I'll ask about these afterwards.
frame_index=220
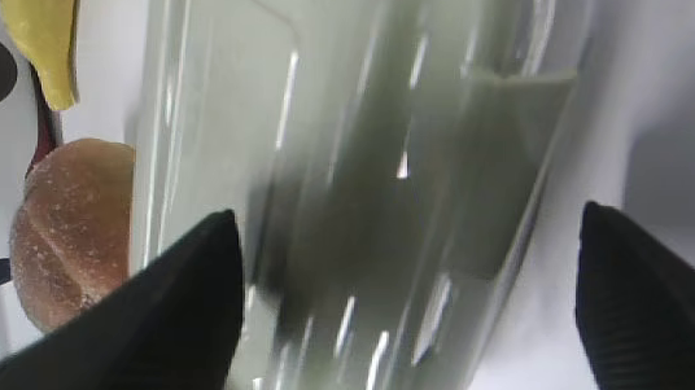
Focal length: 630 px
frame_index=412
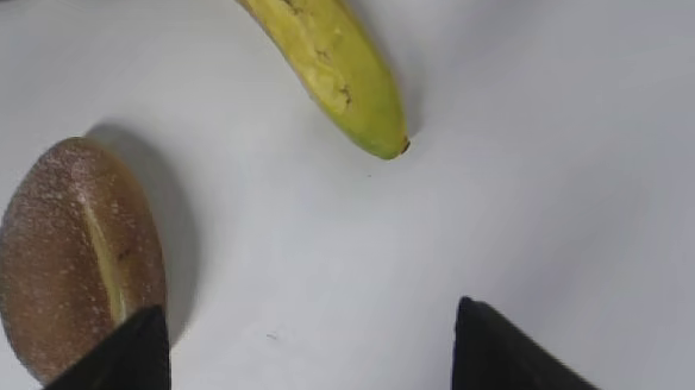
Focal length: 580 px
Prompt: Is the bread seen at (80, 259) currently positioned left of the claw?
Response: Yes

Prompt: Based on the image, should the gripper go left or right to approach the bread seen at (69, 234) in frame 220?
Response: Left

